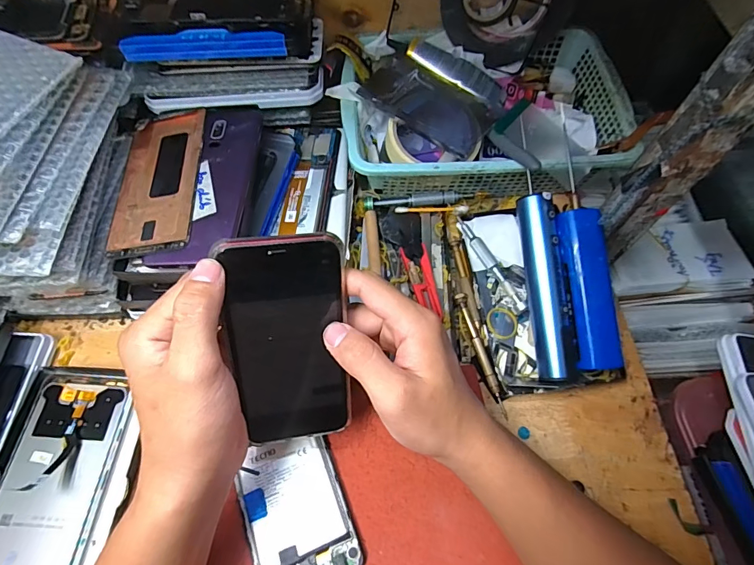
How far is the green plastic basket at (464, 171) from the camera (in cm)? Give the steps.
Opposite edges: (346, 137), (632, 108)
Real size ~ 29.3 cm
Apparent size = sqrt((632 - 346)**2 + (137 - 108)**2) = 287 px
Focal length ~ 410 px
Depth = focal length * real size / apparent size = 410 * 29.3 / 287 = 41.9 cm
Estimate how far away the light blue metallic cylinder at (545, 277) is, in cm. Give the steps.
Opposite edges: (533, 194), (553, 381)
Real size ~ 15.6 cm
Apparent size = sqrt((553 - 533)**2 + (381 - 194)**2) = 188 px
Depth = focal length * real size / apparent size = 410 * 15.6 / 188 = 34.0 cm
